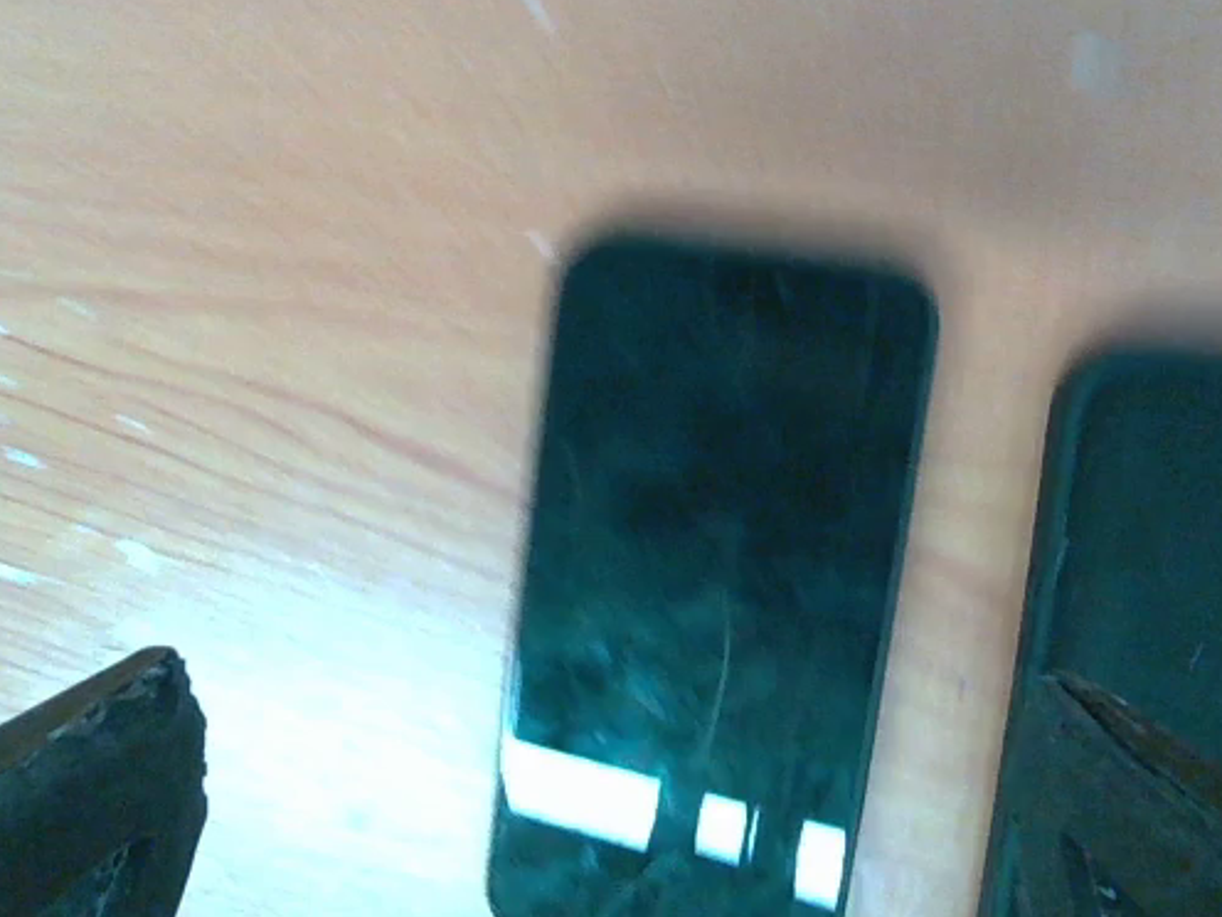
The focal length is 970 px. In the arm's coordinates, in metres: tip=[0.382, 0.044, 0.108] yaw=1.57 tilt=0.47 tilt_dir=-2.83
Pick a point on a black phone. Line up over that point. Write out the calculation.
Black phone: pixel (713, 595)
Spot straight below the gripper: (693, 516)
Gap right in the picture: about 0.003 m
Gap up in the picture: about -0.016 m
Picture right, in the arm's axes = (cos(yaw), sin(yaw)) = (cos(1.57), sin(1.57)) = (0.001, 1.000)
Picture up, in the arm's axes = (-sin(yaw), cos(yaw)) = (-1.000, 0.001)
Move = gap right * picture right + gap up * picture up = 0.003 * (0.001, 1.000) + (-0.016) * (-1.000, 0.001) = (0.016, 0.003) m
Goal = tip + move = (0.382, 0.044) + (0.016, 0.003) = (0.398, 0.047) m
Length of the move = sqrt(0.016^2 + 0.003^2) = 0.016 m
Lined up to begin with (within 0.02 m)? 0.016 < 0.02, so yes
